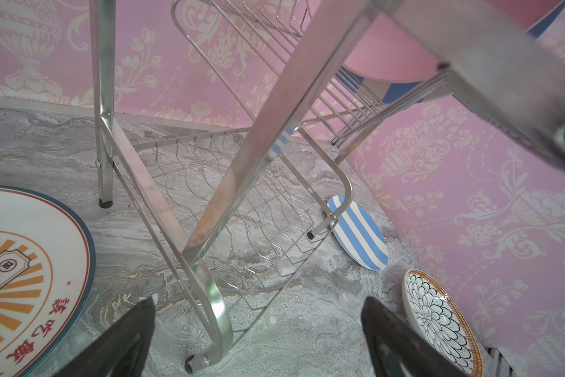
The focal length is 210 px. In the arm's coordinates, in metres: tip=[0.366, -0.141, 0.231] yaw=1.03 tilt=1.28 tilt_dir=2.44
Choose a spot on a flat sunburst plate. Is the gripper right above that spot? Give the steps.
Flat sunburst plate: at (5, 280)
Going straight down, the gripper lands at: (162, 368)
Gap right in the picture ≈ -0.168 m
Gap up in the picture ≈ 0.054 m
Picture right, in the arm's axes = (cos(yaw), sin(yaw)) = (cos(1.03), sin(1.03)) = (0.515, 0.857)
Picture up, in the arm's axes = (-sin(yaw), cos(yaw)) = (-0.857, 0.515)
Move = gap right × picture right + gap up × picture up = -0.168 × (0.515, 0.857) + 0.054 × (-0.857, 0.515) = (-0.133, -0.116) m
New position = tip + move = (0.366, -0.141) + (-0.133, -0.116) = (0.233, -0.257) m
Length of the move = √((-0.133)² + (-0.116)²) = 0.176 m
Lined up (within 0.02 m)? 0.176 ≥ 0.02, so no
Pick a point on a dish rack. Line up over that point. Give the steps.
Dish rack: at (246, 158)
Going straight down, the gripper lands at: (162, 368)
Gap right in the picture ≈ -0.027 m (measured in the arm's xy plane; from this camera angle, the point appears right of the landing spot)
Gap up in the picture ≈ 0.042 m
Picture right, in the arm's axes = (cos(yaw), sin(yaw)) = (cos(1.03), sin(1.03)) = (0.515, 0.857)
Picture up, in the arm's axes = (-sin(yaw), cos(yaw)) = (-0.857, 0.515)
Move = gap right × picture right + gap up × picture up = -0.027 × (0.515, 0.857) + 0.042 × (-0.857, 0.515) = (-0.050, -0.002) m
New position = tip + move = (0.366, -0.141) + (-0.050, -0.002) = (0.316, -0.143) m
Length of the move = √((-0.050)² + (-0.002)²) = 0.050 m
Lined up to begin with (within 0.02 m)? 0.050 ≥ 0.02, so no
